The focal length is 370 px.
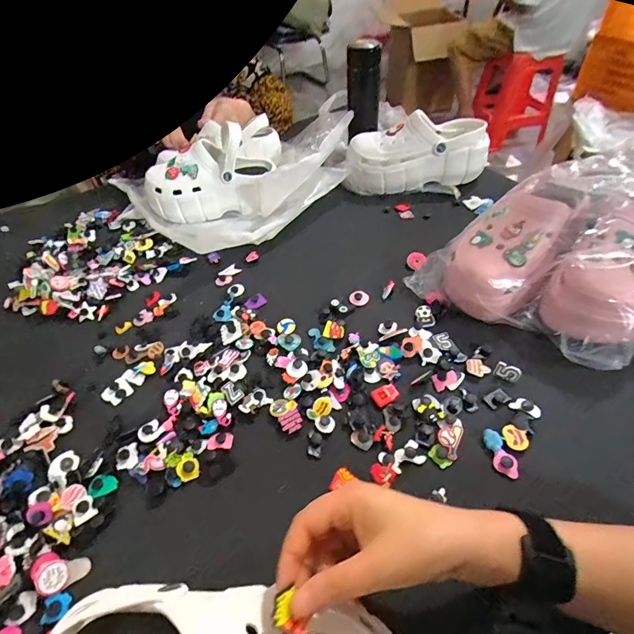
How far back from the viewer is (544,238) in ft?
1.434

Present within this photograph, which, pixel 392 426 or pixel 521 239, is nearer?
pixel 392 426

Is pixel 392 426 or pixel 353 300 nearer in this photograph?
pixel 392 426

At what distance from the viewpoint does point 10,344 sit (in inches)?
21.00

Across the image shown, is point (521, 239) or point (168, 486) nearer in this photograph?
point (168, 486)

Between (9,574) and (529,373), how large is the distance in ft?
1.830

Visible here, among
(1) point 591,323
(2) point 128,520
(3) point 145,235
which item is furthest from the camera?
(3) point 145,235

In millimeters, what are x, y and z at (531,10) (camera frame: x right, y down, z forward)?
(1097, -1565, 1910)

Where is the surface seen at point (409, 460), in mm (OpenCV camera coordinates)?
(93, 144, 375)

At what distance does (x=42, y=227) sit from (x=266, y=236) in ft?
1.475

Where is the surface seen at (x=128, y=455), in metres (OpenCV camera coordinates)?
(-0.204, 0.150, 0.404)

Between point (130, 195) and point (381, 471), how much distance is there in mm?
656

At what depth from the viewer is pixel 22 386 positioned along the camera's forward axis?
0.482 metres

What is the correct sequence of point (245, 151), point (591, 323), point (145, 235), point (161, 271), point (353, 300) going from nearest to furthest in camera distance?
point (591, 323) → point (353, 300) → point (161, 271) → point (145, 235) → point (245, 151)

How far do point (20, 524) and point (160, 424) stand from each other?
14.8cm

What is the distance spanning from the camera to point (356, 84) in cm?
72.2

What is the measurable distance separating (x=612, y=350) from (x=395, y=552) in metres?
0.330

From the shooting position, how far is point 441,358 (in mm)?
444

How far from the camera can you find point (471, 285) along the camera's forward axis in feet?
1.459

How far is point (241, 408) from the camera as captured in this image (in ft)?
1.392

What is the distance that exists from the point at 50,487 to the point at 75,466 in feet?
0.087

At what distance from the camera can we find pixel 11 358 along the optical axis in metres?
0.515

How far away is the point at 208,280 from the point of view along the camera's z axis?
1.909ft
